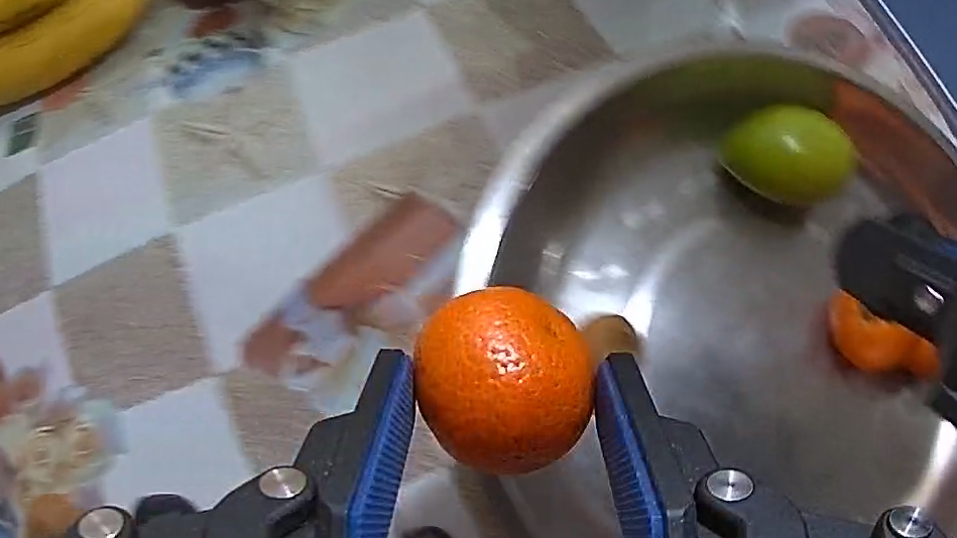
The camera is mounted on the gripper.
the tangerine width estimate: 1.4 inches
